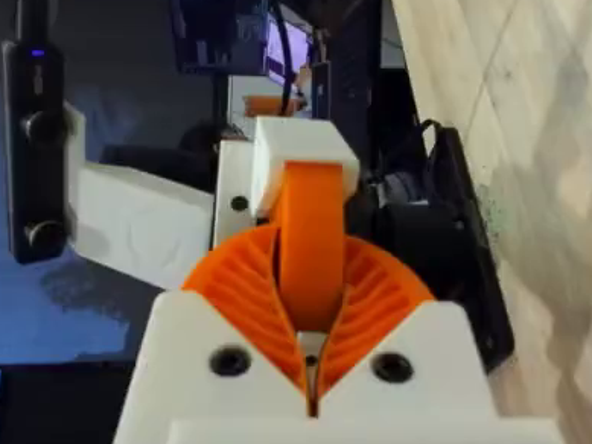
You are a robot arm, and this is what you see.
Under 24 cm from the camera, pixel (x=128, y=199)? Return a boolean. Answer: false
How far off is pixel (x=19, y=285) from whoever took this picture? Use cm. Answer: 203.4 cm
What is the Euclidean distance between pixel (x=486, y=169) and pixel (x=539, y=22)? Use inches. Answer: 4.5 in
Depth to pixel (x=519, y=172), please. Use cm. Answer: 37.4 cm
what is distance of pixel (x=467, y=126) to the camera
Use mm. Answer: 458 mm
